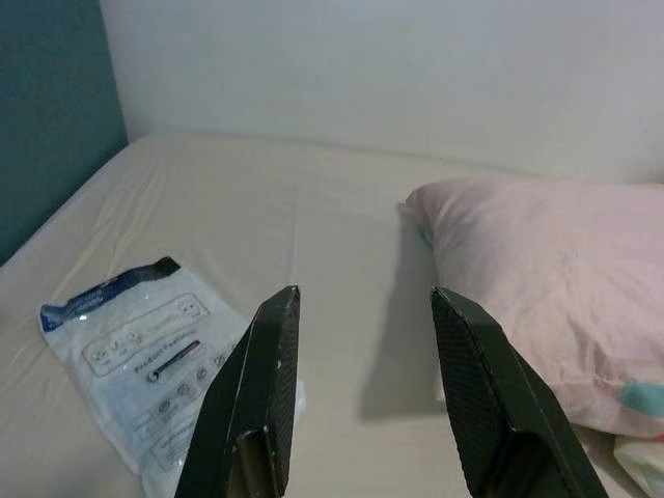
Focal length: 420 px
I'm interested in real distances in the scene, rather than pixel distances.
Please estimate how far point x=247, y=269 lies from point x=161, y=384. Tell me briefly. Best guess: 196 millimeters.
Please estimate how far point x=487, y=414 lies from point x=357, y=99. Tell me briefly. Best guess: 825 millimeters.
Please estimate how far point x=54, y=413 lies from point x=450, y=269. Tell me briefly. Best guess: 428 millimeters.
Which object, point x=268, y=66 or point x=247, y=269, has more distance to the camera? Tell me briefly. Point x=268, y=66 is further away.
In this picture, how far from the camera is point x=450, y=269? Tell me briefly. Its depth is about 457 millimeters.
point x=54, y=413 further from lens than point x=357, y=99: no
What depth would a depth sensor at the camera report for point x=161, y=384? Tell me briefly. 446 millimeters from the camera.
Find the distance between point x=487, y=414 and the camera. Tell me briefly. It's about 75 millimeters away.
